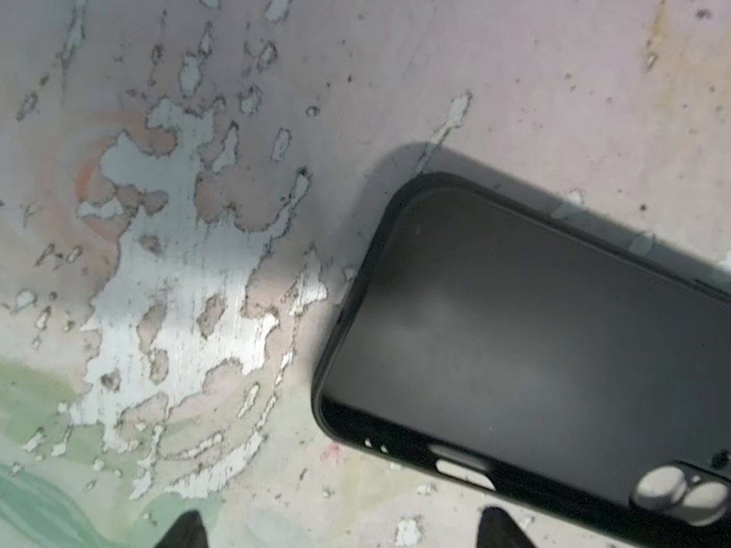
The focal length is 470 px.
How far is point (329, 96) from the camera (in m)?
0.108
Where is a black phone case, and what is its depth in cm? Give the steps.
Pixel: (597, 372)
Edge pixels: (542, 510), (650, 263)
Size in the image = sqrt((650 - 542)**2 + (510 - 263)**2) = 270 px
Real size ~ 8.0 cm
Distance from the camera = focal length * real size / size in the image = 470 * 8.0 / 270 = 13.9 cm
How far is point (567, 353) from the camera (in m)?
0.134
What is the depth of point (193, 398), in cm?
13.5
